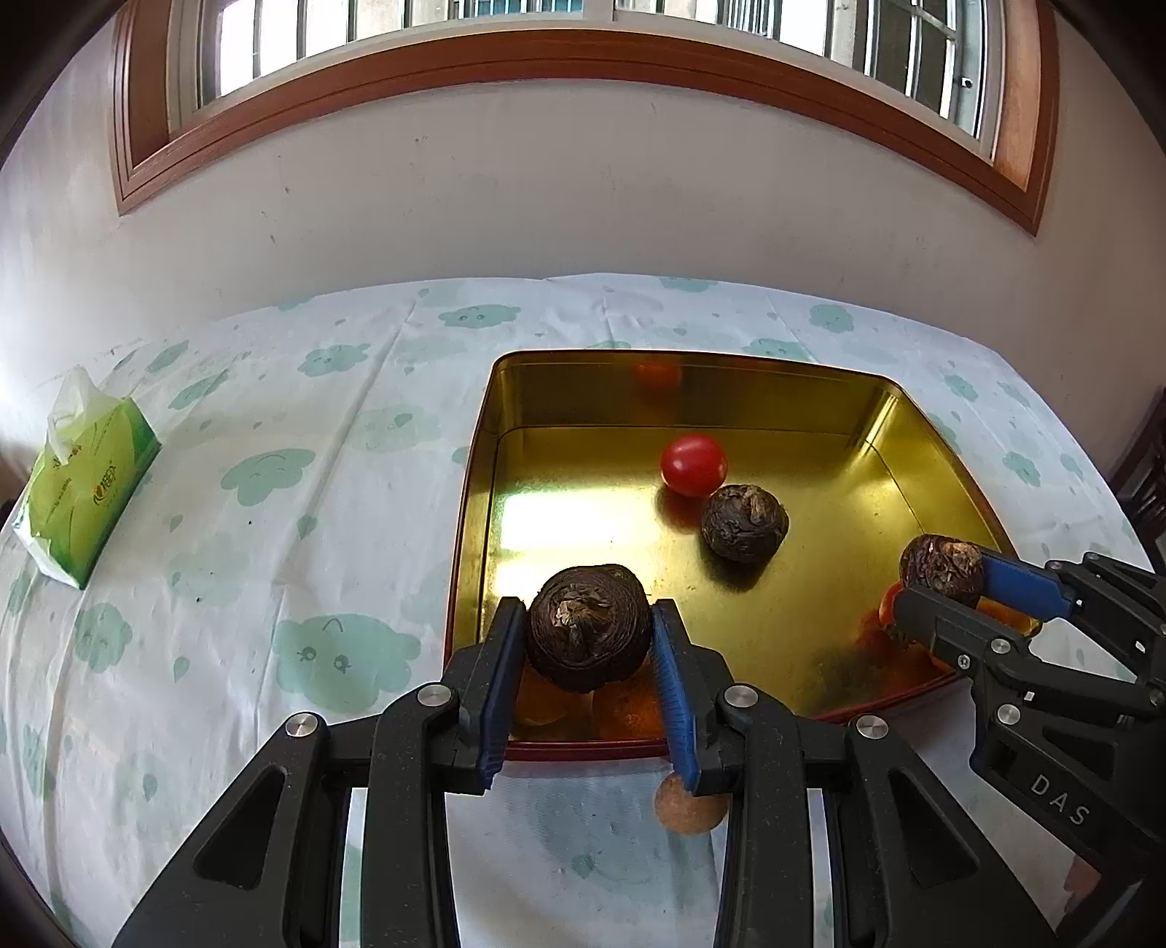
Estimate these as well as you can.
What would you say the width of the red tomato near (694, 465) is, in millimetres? Approximately 31 millimetres.
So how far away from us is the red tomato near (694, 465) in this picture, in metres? It's 0.20 metres away.
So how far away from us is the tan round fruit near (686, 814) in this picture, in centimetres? Looks like 10 centimetres.
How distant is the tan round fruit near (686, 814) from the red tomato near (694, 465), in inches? Estimated: 6 inches.
